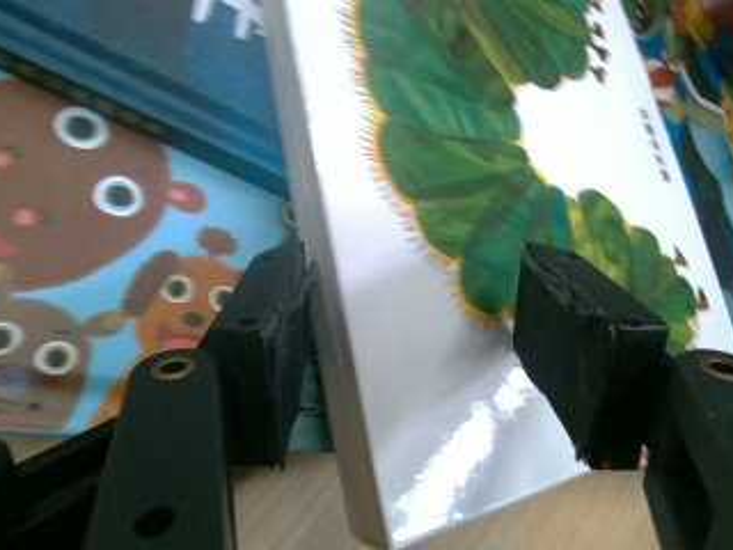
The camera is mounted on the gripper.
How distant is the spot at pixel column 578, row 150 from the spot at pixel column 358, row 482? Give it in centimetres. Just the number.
10.1
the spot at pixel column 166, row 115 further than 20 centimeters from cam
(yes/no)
no
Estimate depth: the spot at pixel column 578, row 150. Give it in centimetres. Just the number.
13.2
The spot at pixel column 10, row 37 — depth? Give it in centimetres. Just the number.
9.3
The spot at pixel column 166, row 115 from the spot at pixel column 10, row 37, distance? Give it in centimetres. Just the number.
3.0
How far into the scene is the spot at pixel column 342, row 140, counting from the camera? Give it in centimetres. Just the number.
9.4
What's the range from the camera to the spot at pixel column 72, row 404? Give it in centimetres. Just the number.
8.9
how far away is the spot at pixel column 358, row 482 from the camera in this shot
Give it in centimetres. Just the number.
8.7
